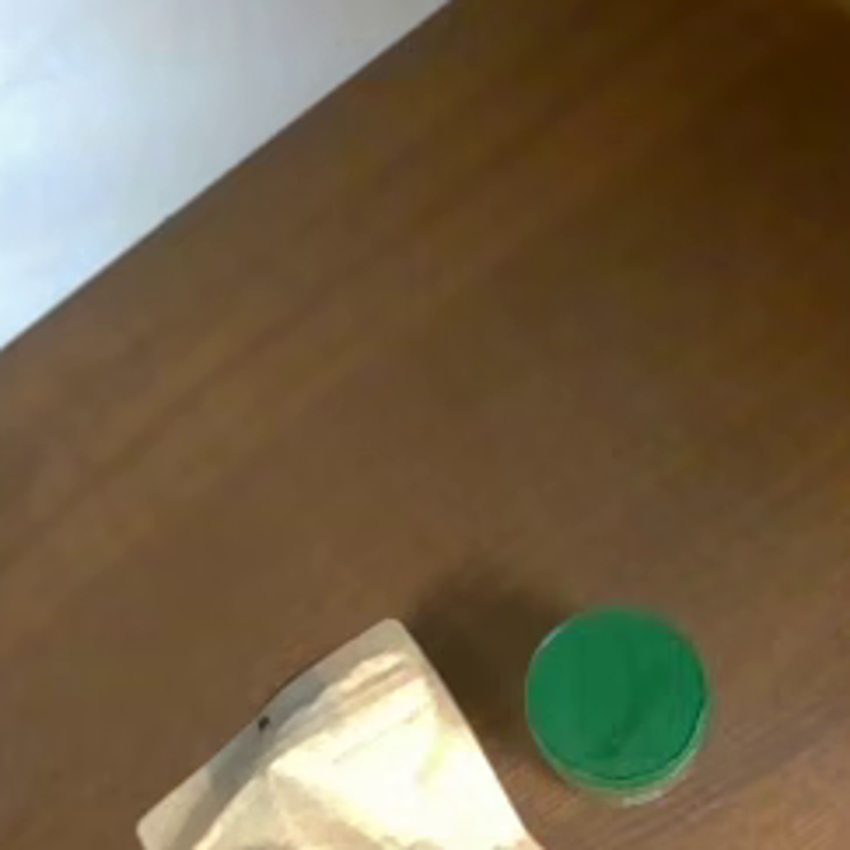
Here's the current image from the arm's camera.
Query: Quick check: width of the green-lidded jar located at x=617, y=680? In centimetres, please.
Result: about 6.5 cm
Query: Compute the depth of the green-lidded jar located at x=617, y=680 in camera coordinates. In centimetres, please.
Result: about 41.5 cm
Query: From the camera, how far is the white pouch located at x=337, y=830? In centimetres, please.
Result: about 47.1 cm
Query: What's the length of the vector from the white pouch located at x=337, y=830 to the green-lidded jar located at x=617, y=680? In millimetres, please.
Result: about 135 mm
